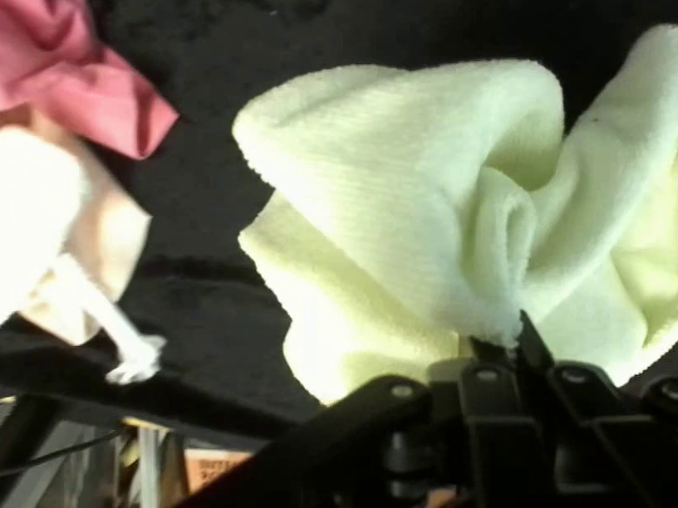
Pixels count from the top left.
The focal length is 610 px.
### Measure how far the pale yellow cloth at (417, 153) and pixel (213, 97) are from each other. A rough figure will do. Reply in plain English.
Between the pale yellow cloth at (417, 153) and pixel (213, 97), the distance is 8 inches.

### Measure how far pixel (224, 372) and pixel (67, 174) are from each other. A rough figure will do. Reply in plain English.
Between pixel (224, 372) and pixel (67, 174), the distance is 7 inches.

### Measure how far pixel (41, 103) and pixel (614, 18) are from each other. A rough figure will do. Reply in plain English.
Between pixel (41, 103) and pixel (614, 18), the distance is 11 inches.

